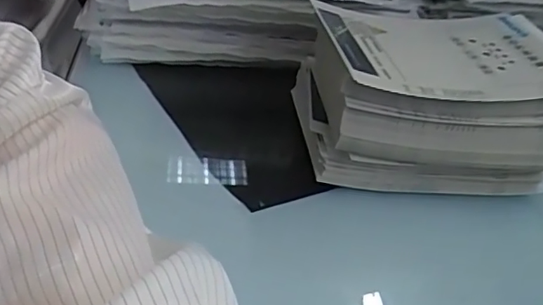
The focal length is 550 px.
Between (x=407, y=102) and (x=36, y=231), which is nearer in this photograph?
(x=36, y=231)

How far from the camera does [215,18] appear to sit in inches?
19.34

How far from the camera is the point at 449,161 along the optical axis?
39.4cm

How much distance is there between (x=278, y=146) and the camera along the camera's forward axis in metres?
0.563

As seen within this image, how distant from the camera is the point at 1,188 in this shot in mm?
262

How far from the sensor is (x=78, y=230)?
0.258 metres

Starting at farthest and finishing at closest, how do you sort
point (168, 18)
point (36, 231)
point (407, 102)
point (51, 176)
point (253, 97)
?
point (253, 97) > point (168, 18) > point (407, 102) > point (51, 176) > point (36, 231)

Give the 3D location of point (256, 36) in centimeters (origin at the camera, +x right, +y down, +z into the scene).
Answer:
(-1.4, -10.8, 52.0)

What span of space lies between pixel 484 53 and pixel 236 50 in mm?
221

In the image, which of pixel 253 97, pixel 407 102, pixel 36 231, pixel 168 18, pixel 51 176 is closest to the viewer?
pixel 36 231

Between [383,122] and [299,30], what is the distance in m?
0.178

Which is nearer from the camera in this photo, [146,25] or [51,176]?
[51,176]

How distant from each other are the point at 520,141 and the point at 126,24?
1.118 feet

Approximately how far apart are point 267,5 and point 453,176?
216 millimetres

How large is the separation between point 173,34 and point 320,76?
0.470 ft

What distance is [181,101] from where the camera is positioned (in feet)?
1.726

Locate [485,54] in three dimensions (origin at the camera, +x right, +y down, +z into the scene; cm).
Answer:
(16.3, -7.4, 42.6)

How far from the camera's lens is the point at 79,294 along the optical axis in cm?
22.9

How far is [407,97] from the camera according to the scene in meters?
0.358

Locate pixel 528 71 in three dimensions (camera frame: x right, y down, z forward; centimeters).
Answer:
(18.6, -5.9, 40.6)

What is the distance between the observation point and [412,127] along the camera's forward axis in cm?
37.6

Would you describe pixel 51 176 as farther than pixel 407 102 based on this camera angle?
No

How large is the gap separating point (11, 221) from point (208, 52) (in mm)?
308
